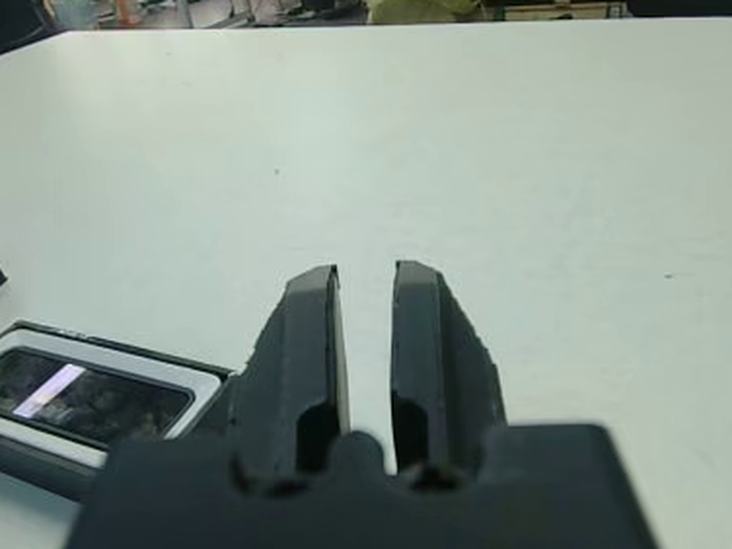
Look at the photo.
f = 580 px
How far back from the lens is the box at [73, 398]? Round it. Answer: 19 centimetres
How far back from the lens is the spot at pixel [199, 318]? Round it. Answer: 25 centimetres
How far back from the lens is the spot at pixel [372, 324]? Round it. Answer: 24 centimetres
How far back from the lens is the spot at pixel [651, 207]? Round it. Answer: 28 centimetres
How far back from the lens is the spot at pixel [137, 246]? Round it. Answer: 32 centimetres
